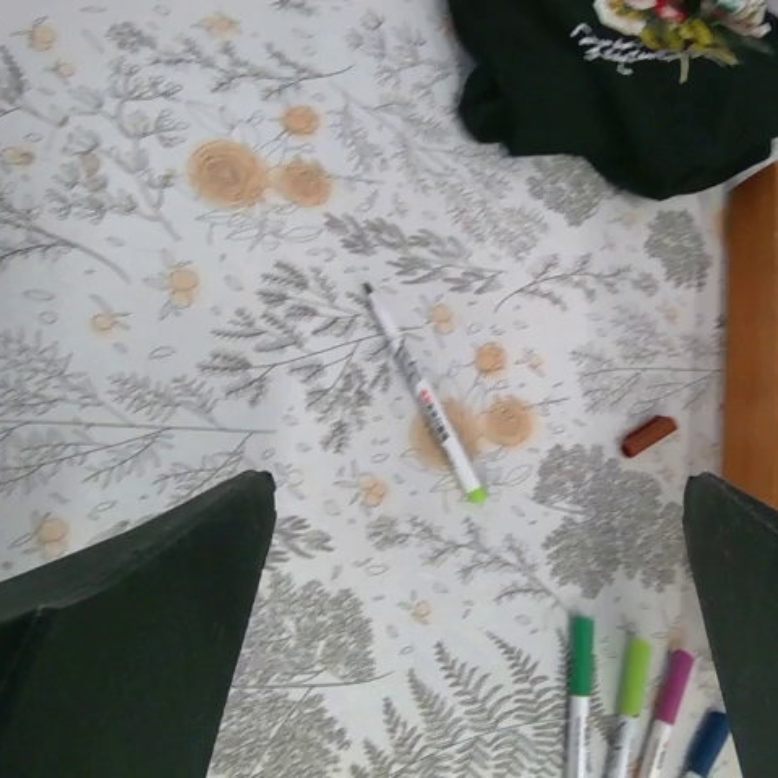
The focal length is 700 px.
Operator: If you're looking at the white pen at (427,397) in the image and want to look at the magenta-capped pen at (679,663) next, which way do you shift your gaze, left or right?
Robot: Right.
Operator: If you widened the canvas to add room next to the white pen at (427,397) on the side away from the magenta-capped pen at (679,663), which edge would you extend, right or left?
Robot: Left.
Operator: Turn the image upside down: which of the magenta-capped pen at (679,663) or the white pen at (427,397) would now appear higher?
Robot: The magenta-capped pen.
